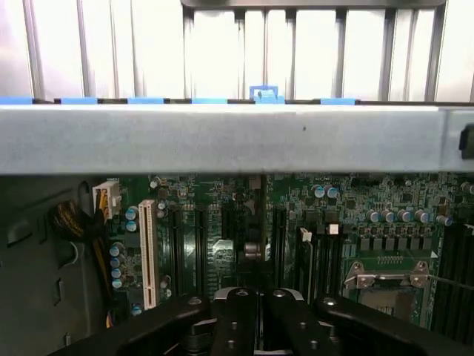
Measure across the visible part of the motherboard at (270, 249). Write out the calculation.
Physical size ≈ 27.2 cm
Opposite edges: (110, 249), (441, 249)
Size in pixels = 441 - 110 = 331 px
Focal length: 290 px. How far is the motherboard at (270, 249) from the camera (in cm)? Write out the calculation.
Depth = focal length × physical size / size in pixels = 290 × 27.2 / 331 = 23.8 cm
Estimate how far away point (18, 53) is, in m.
0.22
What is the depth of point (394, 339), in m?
0.08
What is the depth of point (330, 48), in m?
0.23
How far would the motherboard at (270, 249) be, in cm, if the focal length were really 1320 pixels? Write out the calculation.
Depth = focal length × physical size / size in pixels = 1320 × 27.2 / 331 = 108.5 cm
